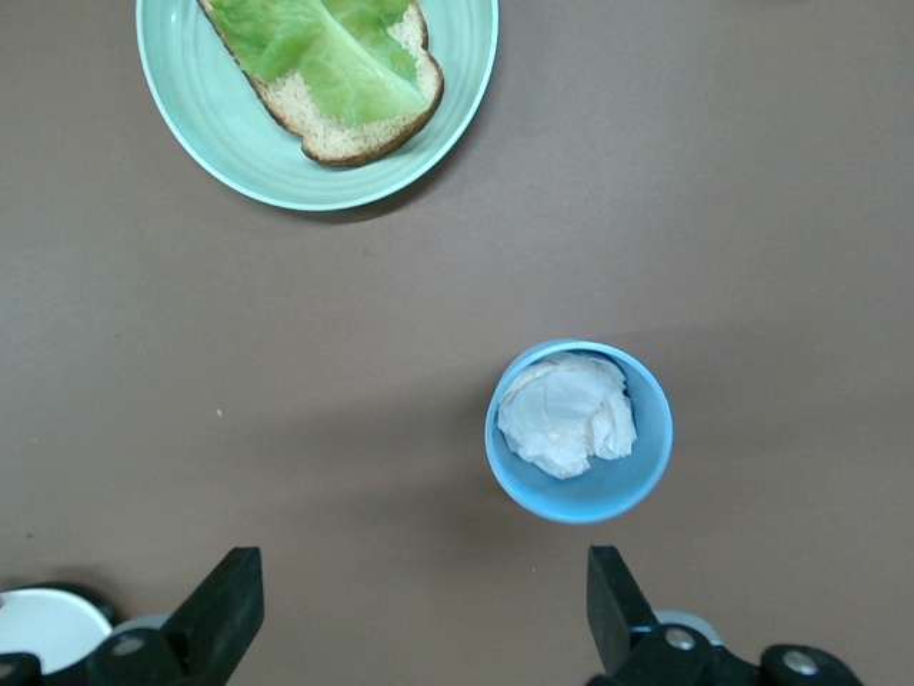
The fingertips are 18.0 cm off the tabletop.
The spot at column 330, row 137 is 1.7 cm above the tabletop.
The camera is 33.6 cm above the tabletop.
